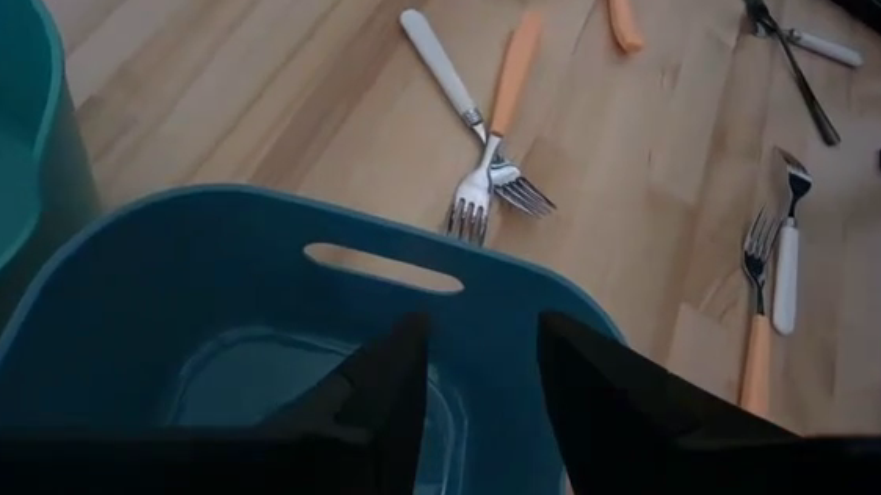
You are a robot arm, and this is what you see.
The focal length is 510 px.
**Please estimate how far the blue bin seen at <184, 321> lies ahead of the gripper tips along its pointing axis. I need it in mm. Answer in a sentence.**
The axial distance from the jaws to the blue bin seen at <184, 321> is 93 mm.

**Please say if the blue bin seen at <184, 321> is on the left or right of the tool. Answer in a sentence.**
The lateral correction needed for the blue bin seen at <184, 321> is to the left.

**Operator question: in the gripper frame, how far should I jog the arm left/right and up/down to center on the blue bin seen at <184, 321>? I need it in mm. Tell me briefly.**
You'd move 120 mm left and 47 mm down.

